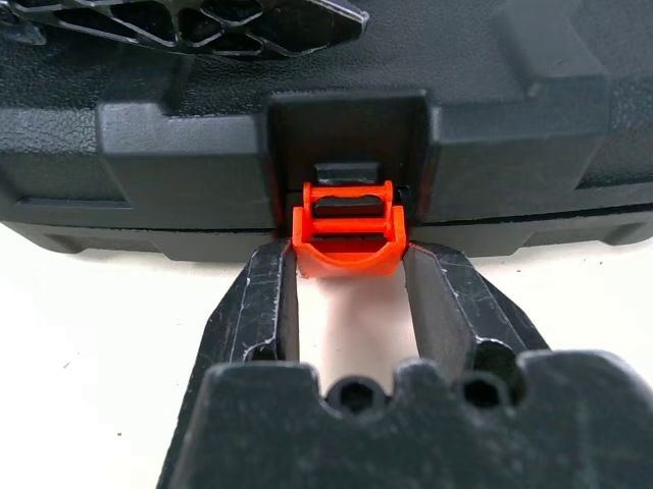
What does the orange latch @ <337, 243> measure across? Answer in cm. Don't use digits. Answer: three centimetres
